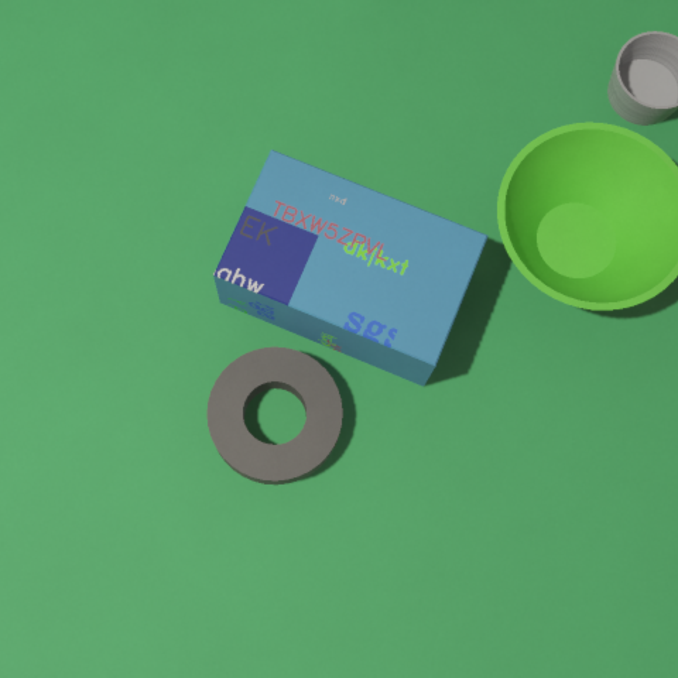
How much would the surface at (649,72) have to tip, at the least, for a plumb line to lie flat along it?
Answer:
about 90°
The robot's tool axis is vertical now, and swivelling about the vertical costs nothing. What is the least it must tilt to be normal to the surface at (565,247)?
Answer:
about 0°
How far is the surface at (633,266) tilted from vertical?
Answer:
about 34°
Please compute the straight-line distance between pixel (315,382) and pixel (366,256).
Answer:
about 6.9cm
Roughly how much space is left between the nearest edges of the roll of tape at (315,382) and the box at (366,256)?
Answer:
about 1.2cm
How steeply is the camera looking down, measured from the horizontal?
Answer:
about 76°
